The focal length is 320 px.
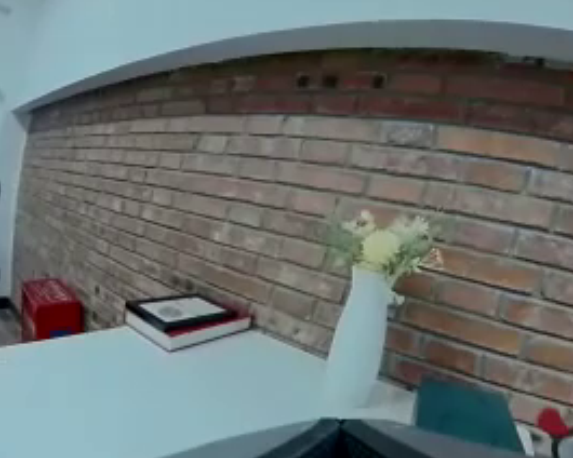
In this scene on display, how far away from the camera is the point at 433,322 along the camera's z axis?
564 mm

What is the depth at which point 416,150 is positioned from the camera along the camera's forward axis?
2.026 feet

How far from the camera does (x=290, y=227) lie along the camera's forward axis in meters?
0.76

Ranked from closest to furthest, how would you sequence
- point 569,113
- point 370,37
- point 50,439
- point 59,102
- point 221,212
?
point 50,439
point 569,113
point 370,37
point 221,212
point 59,102

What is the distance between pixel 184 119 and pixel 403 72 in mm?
677

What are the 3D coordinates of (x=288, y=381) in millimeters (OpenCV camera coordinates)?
(-1, 280, 562)

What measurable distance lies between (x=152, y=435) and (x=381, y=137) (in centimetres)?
66.0

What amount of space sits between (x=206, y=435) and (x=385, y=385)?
0.37 m

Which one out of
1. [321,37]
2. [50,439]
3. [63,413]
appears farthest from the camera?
[321,37]

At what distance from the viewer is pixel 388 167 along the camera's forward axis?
64.7 centimetres

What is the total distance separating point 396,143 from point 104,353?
690mm

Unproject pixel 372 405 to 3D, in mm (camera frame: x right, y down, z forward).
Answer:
(148, 310, 509)

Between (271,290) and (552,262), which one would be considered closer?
(552,262)

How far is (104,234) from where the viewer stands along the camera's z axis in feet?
4.10

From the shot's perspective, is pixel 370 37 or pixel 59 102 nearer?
pixel 370 37

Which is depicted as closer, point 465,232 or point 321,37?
point 465,232

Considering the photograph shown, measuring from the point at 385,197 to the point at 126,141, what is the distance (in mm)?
1029

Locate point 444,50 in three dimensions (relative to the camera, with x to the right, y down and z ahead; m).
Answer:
(0.316, -0.382, 0.597)

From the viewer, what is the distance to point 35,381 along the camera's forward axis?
1.314ft

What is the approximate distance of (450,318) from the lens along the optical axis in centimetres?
54.8

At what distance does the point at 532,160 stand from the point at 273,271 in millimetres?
600

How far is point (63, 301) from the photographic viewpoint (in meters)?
1.26

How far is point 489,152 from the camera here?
0.54 metres
